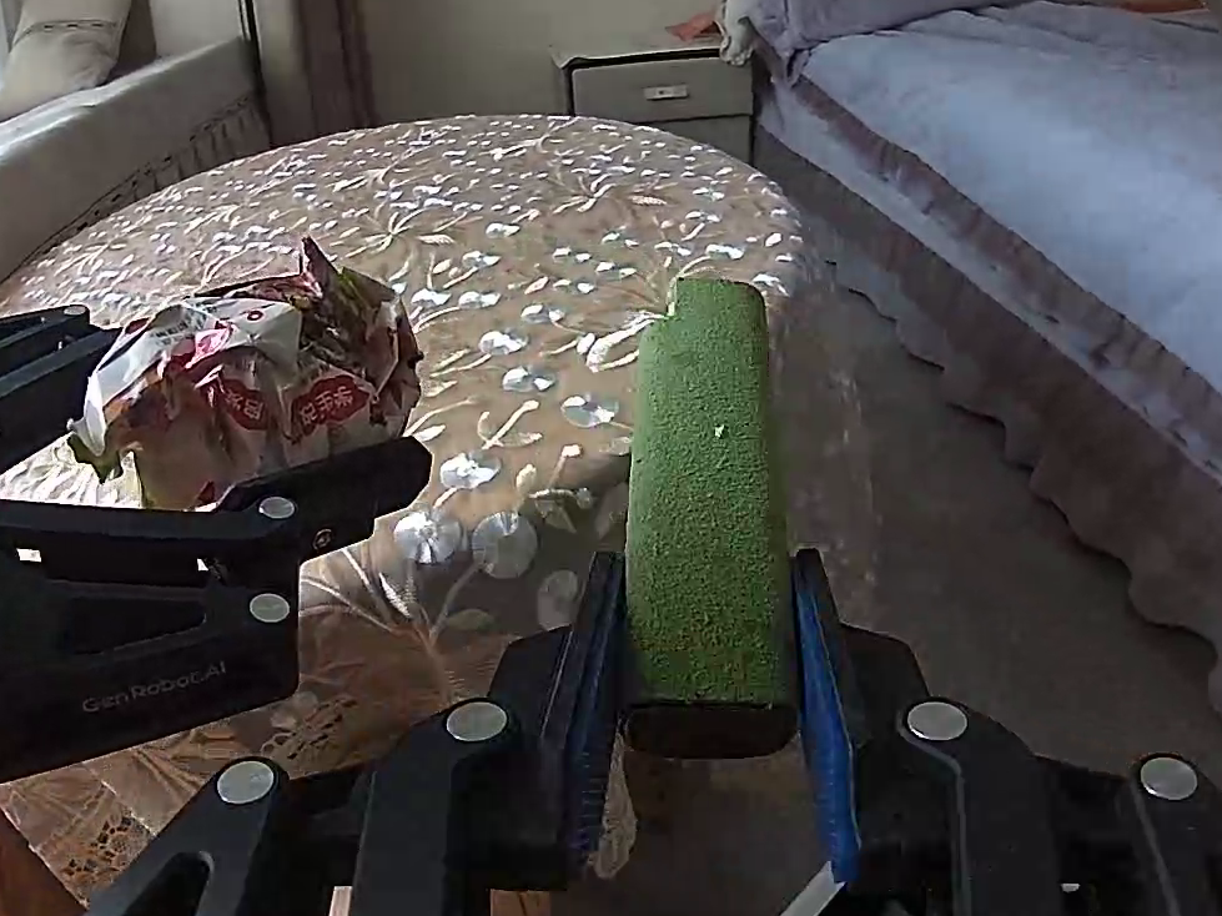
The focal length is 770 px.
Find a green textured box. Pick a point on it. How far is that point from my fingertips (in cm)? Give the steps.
Where the fingertips would meet: at (713, 605), depth: about 12.9 cm
Green textured box: at (710, 498), depth: about 11.6 cm
Forward = object depth - fingertip depth = 11.6 - 12.9 = -1.3 cm
Right of the fingertips: about 0.0 cm
Down from the fingertips: about -2.0 cm
Total distance = sqrt(forward^2 + right^2 + down^2) = sqrt((-1.3)^2 + 0.0^2 + (-2.0)^2) = 2.4 cm
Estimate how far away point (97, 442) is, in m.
0.122
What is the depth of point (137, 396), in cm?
12.4
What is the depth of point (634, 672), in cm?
9.8
